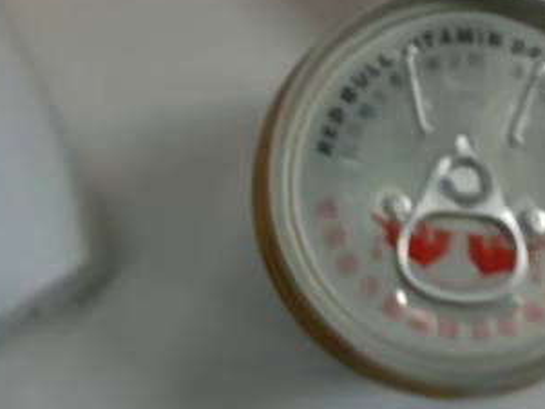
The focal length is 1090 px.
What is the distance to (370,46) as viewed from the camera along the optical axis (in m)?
0.159

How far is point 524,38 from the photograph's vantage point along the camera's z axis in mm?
158

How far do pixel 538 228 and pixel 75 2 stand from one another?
126 millimetres

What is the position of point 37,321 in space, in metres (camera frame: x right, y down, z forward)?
(-0.048, 0.024, 0.232)

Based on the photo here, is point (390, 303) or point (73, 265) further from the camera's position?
point (73, 265)

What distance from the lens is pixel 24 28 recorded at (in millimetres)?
240

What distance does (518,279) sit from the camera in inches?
6.12

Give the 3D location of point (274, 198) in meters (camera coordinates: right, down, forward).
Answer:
(0.000, -0.001, 0.157)

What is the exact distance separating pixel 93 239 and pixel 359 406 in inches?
2.54

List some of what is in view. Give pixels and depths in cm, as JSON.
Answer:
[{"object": "can", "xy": [457, 187], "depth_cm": 15.7}]

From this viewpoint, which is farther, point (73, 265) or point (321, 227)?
point (73, 265)

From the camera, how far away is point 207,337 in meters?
0.231

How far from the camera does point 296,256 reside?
0.156 m

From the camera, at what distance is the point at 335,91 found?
0.159 meters

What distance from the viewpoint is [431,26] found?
15.9 centimetres

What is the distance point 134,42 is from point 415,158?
10.0cm

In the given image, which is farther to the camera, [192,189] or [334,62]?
[192,189]
